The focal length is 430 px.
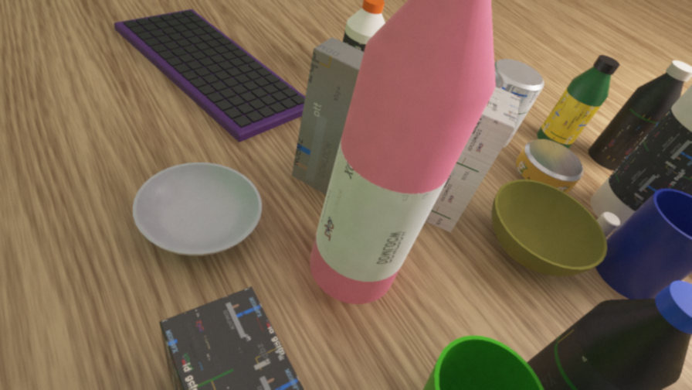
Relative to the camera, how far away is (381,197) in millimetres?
312

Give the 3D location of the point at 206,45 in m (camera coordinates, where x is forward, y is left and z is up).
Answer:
(0.643, 0.207, 0.222)

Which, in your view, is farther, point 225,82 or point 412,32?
point 225,82

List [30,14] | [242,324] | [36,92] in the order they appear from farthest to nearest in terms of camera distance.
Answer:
[30,14]
[36,92]
[242,324]

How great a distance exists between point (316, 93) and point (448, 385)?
28.9 cm

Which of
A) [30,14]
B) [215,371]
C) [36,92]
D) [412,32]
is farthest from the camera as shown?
[30,14]

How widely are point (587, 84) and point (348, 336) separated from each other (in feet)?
1.617

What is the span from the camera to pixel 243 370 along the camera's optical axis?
0.896 feet

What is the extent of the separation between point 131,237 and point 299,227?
0.163 m

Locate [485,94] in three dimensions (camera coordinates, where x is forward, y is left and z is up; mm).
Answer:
(264, -85, 61)

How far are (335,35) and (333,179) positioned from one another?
52.3cm

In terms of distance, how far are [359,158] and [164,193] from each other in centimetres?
24.0

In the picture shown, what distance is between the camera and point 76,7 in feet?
2.197

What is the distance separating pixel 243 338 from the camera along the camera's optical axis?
28.7cm

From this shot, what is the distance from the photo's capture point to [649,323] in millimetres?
279

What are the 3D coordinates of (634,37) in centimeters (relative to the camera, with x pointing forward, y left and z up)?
(114.7, -76.3, 41.6)

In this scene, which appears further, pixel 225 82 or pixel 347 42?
pixel 347 42

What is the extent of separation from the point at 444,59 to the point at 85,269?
0.346 meters

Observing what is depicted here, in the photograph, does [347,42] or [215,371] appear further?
[347,42]

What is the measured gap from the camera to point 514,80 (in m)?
0.569

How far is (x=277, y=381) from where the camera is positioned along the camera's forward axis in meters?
0.273

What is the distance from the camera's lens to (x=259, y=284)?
0.408 m

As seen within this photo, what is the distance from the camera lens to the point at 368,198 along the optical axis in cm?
31.7
